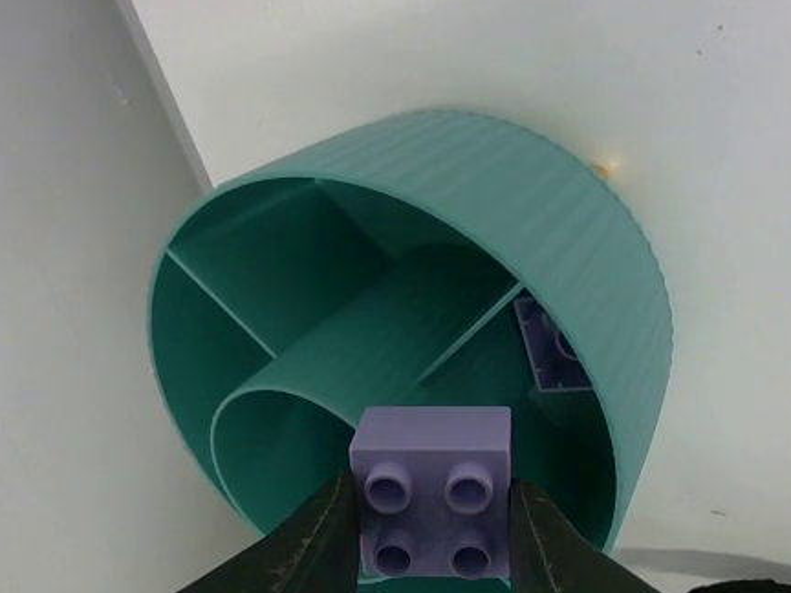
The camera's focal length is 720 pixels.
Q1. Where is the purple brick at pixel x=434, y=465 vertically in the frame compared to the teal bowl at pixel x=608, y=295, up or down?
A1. Down

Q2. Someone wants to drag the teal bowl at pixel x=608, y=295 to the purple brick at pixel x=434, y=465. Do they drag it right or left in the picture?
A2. Left

